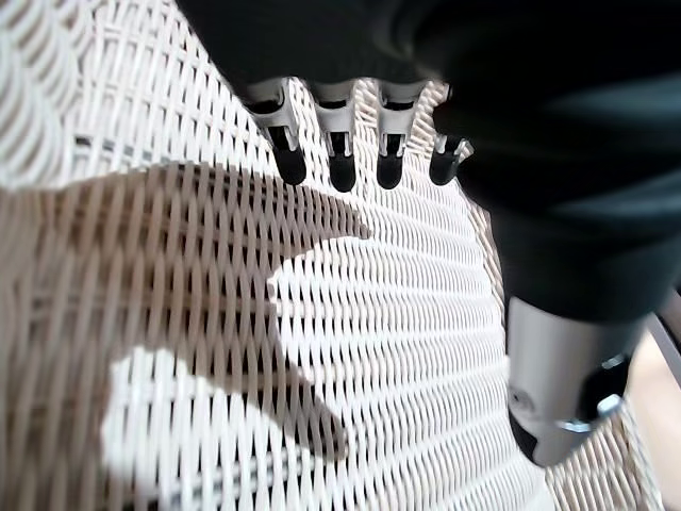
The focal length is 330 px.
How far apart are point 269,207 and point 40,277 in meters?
0.083

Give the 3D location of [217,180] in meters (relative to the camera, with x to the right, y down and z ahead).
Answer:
(-0.054, -0.039, 0.138)

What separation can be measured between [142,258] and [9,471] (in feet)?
0.204

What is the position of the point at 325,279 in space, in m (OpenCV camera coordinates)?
(-0.011, 0.003, 0.161)

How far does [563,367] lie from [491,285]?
9.00 inches

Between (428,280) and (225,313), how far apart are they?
5.53 inches

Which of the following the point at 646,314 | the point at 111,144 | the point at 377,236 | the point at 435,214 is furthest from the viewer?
the point at 435,214

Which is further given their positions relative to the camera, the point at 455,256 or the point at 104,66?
the point at 455,256

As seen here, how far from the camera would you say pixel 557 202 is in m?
0.050

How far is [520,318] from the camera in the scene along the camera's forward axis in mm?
67

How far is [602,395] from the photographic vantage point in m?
0.066

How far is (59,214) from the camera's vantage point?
99 millimetres

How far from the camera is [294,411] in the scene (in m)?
0.127

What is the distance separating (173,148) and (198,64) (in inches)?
1.90

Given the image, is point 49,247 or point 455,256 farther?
point 455,256

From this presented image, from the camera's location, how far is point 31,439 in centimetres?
8.0

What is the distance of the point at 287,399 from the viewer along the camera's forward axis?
127 mm

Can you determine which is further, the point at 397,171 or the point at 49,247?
the point at 397,171

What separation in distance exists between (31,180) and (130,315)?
4.6 cm

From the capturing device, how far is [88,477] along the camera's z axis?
84 mm

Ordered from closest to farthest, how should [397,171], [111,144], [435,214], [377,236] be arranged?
[111,144] → [397,171] → [377,236] → [435,214]

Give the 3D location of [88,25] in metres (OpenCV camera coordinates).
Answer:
(-0.094, -0.090, 0.120)

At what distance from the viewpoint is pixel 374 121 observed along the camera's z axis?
0.234 meters
